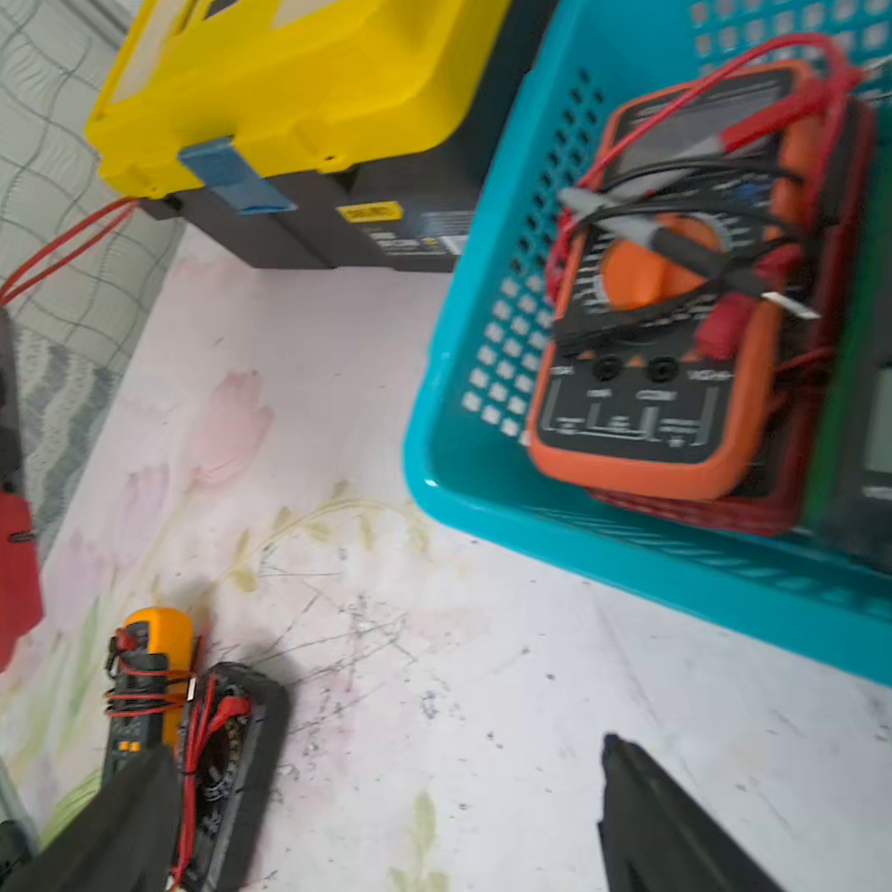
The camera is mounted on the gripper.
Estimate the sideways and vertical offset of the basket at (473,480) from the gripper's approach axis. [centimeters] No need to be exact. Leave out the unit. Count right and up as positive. [4, -3]
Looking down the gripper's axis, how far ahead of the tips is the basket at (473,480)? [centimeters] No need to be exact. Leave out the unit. 15
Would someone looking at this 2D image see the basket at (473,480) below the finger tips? no
